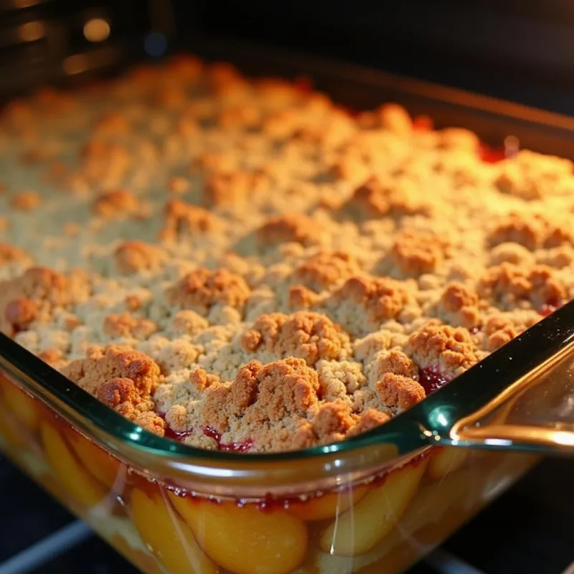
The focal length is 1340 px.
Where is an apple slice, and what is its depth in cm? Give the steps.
Pixel: (374, 512)
Edge pixels: (328, 552), (427, 462)
Size in pixels = √((427 − 328)² + (552 − 462)²) = 134 px
True size ≈ 5.0 cm
Depth = focal length × true size / size in pixels = 1340 × 5.0 / 134 = 50.0 cm
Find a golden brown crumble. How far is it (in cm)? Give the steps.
Pixel: (264, 402)
Edge pixels: (202, 416), (317, 390)
Size in pixels = √((317 − 202)² + (416 − 390)²) = 118 px
True size ≈ 4.6 cm
Depth = focal length × true size / size in pixels = 1340 × 4.6 / 118 = 52.2 cm
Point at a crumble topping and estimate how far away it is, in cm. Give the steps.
Pixel: (295, 336)
Edge pixels: (244, 334), (347, 340)
Size in pixels = √((347 − 244)² + (340 − 334)²) = 103 px
True size ≈ 4.3 cm
Depth = focal length × true size / size in pixels = 1340 × 4.3 / 103 = 55.9 cm
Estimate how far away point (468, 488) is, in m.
0.539
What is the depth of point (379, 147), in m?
0.732
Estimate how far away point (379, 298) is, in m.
0.578
